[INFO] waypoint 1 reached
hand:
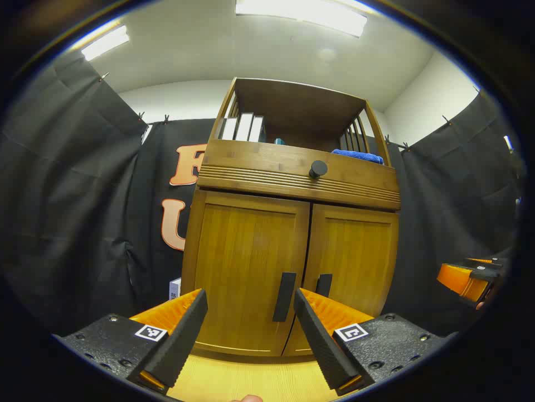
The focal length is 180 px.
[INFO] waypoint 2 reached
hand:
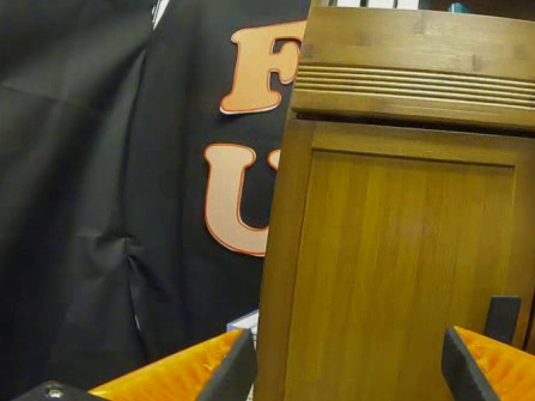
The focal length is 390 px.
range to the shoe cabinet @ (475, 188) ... 0.33 metres
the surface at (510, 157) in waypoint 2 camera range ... 0.32 metres
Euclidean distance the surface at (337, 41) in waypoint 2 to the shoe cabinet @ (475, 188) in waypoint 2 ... 0.24 metres
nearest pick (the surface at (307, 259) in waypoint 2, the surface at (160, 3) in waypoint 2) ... the surface at (307, 259) in waypoint 2
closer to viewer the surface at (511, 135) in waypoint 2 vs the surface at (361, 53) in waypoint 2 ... the surface at (511, 135) in waypoint 2
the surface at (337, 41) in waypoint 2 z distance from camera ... 0.39 metres
